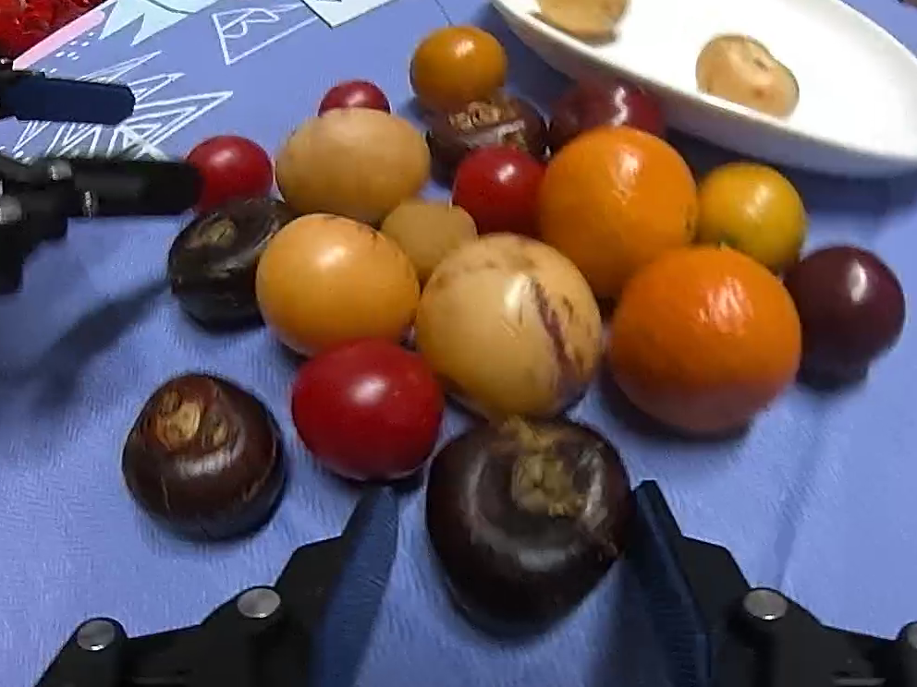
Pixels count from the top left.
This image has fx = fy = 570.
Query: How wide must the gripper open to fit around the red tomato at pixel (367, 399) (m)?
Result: About 0.032 m.
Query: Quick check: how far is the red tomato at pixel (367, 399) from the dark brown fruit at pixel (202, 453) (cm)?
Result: About 4.0 cm.
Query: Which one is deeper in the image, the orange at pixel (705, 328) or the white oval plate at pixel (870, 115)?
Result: The white oval plate.
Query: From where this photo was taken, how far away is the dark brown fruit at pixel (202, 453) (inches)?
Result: About 4.3 in.
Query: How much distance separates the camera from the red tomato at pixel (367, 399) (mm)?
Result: About 110 mm.
